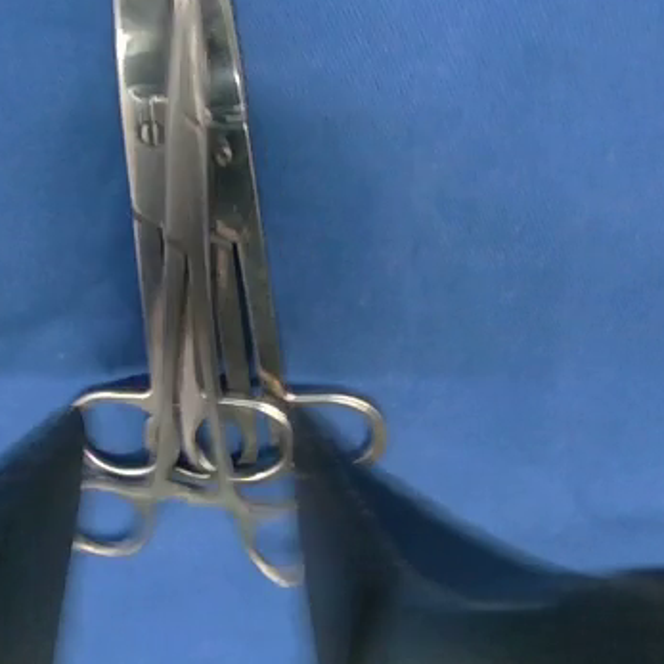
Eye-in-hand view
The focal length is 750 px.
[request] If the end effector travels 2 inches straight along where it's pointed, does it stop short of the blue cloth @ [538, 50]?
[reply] no
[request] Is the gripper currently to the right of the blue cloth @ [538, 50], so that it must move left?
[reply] no
